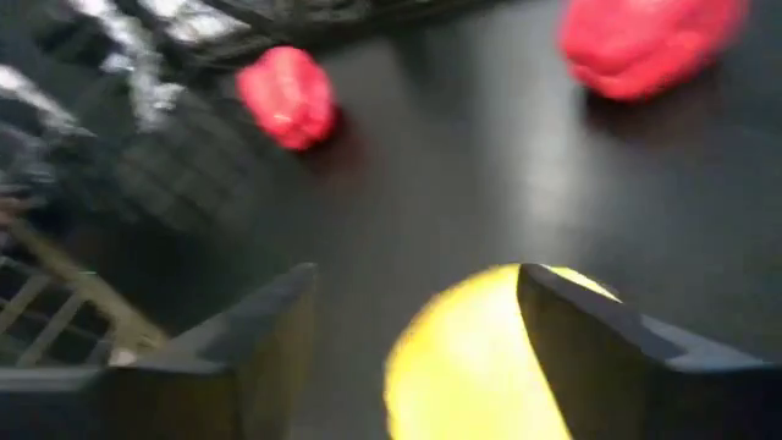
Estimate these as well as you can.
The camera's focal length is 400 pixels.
Operator question: is the red pepper located at column 639, row 43 on the right of the gripper? Answer: yes
how much further does the gripper need to advance to be level with the red pepper located at column 639, row 43
(in inches) Answer in a sentence. Answer: Depth-wise, along the approach, the red pepper located at column 639, row 43 lies in front of the fingers by 4 inches.
